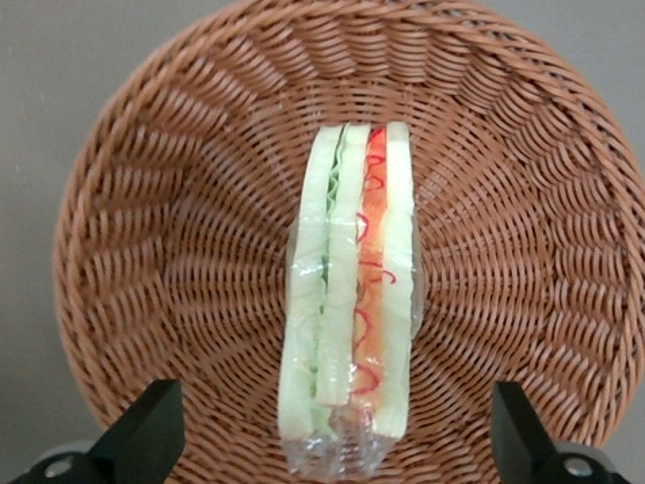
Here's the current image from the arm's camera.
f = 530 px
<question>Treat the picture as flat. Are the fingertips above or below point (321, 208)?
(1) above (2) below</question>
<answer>2</answer>
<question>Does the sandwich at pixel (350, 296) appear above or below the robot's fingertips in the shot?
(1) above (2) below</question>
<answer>1</answer>
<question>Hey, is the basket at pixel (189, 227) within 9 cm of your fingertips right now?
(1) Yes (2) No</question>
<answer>2</answer>
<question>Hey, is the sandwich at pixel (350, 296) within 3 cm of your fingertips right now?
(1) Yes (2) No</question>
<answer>2</answer>
